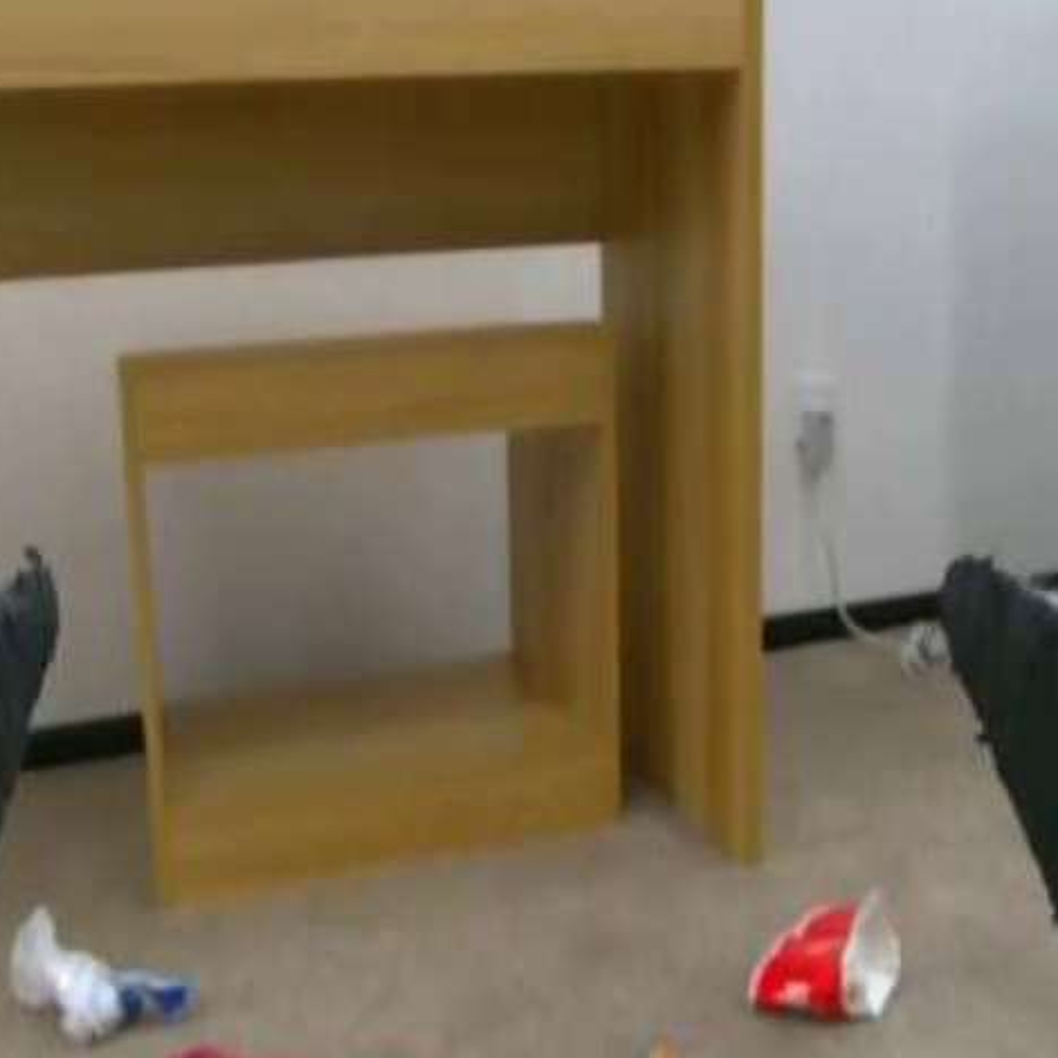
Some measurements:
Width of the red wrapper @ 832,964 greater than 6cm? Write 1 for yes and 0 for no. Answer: 1
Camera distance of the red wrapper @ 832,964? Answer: 100.1cm
